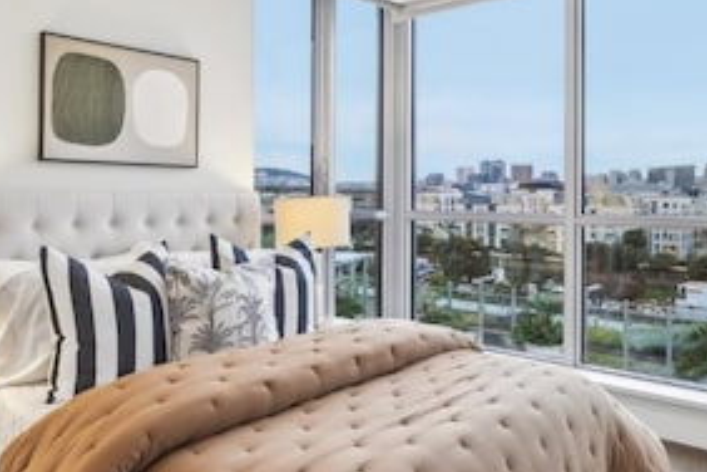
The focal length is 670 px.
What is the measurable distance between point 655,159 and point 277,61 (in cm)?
217

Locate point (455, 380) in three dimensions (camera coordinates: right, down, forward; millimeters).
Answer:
(305, 422, 2005)

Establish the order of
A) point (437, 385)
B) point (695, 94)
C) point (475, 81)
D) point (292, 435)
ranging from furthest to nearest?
point (475, 81) > point (695, 94) > point (437, 385) > point (292, 435)

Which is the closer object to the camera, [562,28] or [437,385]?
[437,385]

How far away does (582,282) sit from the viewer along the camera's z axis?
12.7 feet

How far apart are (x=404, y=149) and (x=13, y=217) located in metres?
2.58

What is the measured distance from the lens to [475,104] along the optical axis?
14.1 feet

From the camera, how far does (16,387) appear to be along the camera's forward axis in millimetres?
2309

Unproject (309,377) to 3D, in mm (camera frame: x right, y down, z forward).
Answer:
(-114, 376, 1832)

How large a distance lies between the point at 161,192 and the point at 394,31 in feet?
7.06

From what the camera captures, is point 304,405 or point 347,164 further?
point 347,164

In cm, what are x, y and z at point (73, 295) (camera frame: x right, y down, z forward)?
(-90, 19, 222)

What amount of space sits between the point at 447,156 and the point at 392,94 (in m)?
0.58

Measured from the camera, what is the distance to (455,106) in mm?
4377

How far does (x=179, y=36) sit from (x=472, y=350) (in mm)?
2052

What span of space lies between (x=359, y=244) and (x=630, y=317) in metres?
1.73

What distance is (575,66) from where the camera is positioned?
3.79m

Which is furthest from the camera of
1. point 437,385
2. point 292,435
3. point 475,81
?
point 475,81

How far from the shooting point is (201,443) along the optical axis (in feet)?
5.09

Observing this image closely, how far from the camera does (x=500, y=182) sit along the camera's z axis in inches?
165

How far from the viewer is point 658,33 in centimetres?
350

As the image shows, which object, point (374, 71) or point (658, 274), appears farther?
point (374, 71)

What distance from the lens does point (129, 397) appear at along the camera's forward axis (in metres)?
1.69
